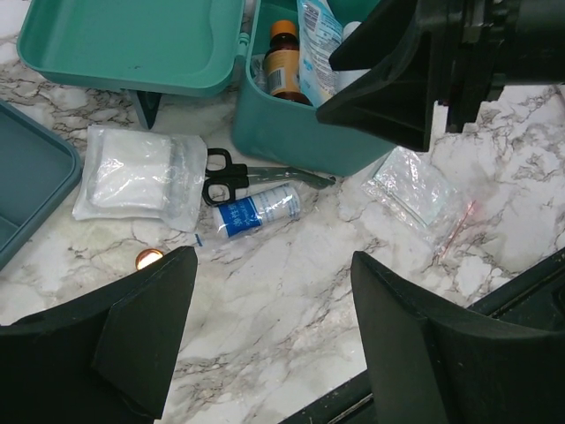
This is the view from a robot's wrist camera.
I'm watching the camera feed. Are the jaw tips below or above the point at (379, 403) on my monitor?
The jaw tips appear above the point at (379, 403) in the photo.
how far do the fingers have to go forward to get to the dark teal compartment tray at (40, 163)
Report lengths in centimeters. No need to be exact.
Along the gripper's pointing direction, the dark teal compartment tray at (40, 163) lies ahead of the fingertips by 15 cm.
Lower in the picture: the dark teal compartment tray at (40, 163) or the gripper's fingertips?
The gripper's fingertips are lower in the picture.
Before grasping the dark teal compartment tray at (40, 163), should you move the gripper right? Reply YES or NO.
NO
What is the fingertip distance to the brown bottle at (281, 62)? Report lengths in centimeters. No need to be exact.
From the fingertips, the distance to the brown bottle at (281, 62) comes to 25 cm.
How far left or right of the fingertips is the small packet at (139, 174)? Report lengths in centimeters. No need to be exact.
Relative to the jaws, the side-to-side position of the small packet at (139, 174) is 12 cm to the left.
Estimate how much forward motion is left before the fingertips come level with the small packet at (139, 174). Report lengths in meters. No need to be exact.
Moving straight along its axis, the tool tip reaches the level of the small packet at (139, 174) after 0.15 m.
